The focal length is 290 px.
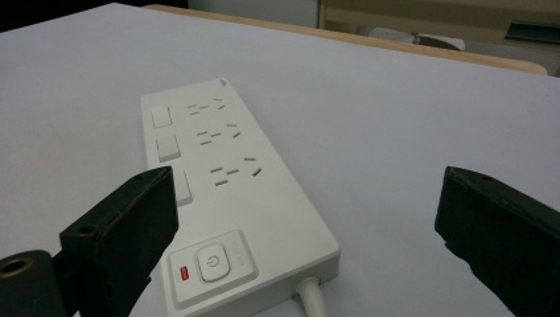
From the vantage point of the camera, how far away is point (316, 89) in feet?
1.03

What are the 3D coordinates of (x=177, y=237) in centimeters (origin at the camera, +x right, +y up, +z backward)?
(-5.3, -4.1, -15.0)

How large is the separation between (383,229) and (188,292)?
118 millimetres

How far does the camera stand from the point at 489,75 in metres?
0.33

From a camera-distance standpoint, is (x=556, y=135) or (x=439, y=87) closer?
(x=556, y=135)

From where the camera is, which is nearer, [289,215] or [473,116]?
[289,215]

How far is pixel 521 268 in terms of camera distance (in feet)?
0.21

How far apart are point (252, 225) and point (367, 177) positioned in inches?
3.94

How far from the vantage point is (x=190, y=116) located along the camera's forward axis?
0.776 feet

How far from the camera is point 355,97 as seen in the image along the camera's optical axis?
298 mm

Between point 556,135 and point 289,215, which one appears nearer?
point 289,215

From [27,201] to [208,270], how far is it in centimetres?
16.5

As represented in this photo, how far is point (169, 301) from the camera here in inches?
4.88

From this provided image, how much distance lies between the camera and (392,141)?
242 millimetres

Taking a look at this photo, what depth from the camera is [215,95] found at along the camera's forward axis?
0.26 metres

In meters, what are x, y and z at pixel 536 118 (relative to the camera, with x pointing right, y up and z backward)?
(0.236, 0.037, -0.262)

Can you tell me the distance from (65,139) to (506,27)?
59.64 inches

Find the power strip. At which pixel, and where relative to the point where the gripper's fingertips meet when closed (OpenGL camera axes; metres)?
[225,192], offset (-0.041, -0.014, -0.060)
